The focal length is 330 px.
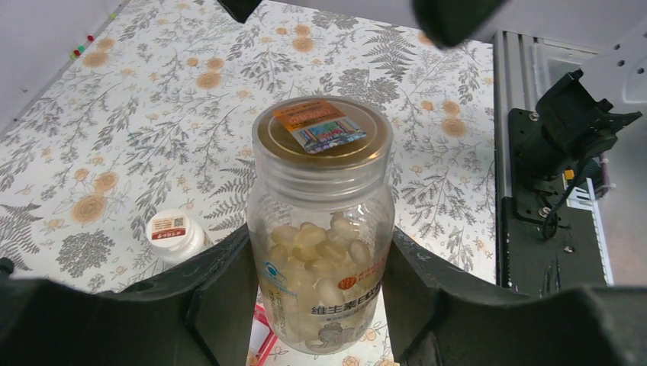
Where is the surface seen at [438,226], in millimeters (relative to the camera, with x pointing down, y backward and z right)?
(52, -432, 149)

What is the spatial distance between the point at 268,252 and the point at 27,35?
64.1 cm

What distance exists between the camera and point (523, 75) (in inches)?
22.87

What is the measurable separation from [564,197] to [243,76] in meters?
0.51

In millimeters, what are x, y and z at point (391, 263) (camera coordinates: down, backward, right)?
(27, -117, 24)

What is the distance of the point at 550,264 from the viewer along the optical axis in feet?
1.34

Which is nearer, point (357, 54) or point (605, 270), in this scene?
point (605, 270)

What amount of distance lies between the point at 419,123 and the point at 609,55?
237 millimetres

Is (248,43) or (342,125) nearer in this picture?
(342,125)

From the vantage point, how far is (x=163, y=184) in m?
0.44

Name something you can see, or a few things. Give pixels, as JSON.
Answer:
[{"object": "clear yellowish bottle", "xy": [321, 252]}]

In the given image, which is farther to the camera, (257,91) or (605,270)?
(257,91)

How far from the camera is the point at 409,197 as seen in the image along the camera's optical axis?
1.480 feet

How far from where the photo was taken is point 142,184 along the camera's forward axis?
1.450 ft

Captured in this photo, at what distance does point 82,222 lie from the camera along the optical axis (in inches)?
16.19

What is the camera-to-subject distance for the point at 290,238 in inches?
3.75

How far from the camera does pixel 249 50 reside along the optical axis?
1.910ft

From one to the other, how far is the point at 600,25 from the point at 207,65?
714 mm
